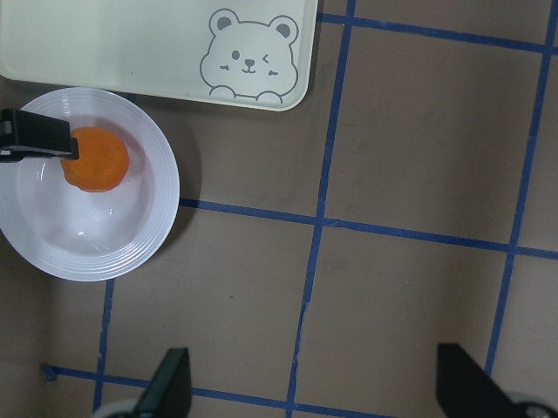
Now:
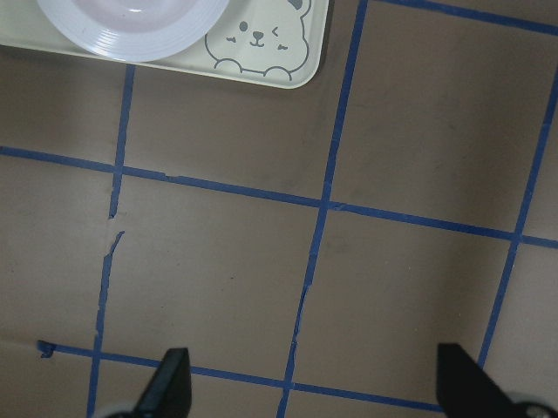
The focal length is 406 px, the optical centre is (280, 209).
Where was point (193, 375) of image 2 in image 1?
[195, 396]
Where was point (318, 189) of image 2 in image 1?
[313, 206]
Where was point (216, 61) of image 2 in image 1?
[211, 88]
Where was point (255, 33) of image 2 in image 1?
[246, 61]
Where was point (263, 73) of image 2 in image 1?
[256, 98]
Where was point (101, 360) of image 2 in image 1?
[104, 383]
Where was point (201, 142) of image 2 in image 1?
[198, 165]
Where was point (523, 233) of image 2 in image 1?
[518, 245]
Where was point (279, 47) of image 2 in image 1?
[269, 73]
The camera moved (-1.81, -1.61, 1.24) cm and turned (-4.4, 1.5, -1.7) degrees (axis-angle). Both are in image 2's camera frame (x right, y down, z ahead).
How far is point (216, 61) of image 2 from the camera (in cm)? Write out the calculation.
Match in image 1: (211, 88)
Lens distortion: small
Corrected for the turn = (211, 88) rotated by (4.4, -1.5, 1.7) degrees = (202, 50)
Disparity in x = 202 - 216 = -14 px
Pixels from centre = 202 - 280 = -78 px
Depth = (focal length * move right - pixels from centre * move ahead) / disparity = (406 * (-1.81) - (-78) * 1.24) / (-14) = (-734.86 - (-96.72)) / (-14) = -638.14 / (-14) = 45.6 cm
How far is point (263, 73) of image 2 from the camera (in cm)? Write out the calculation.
Match in image 1: (256, 98)
Lens distortion: small
Corrected for the turn = (256, 98) rotated by (4.4, -1.5, 1.7) degrees = (248, 63)
Disparity in x = 248 - 263 = -15 px
Pixels from centre = 248 - 280 = -32 px
Depth = (focal length * move right - pixels from centre * move ahead) / disparity = (406 * (-1.81) - (-32) * 1.24) / (-15) = (-734.86 - (-39.68)) / (-15) = -695.18 / (-15) = 46.3 cm
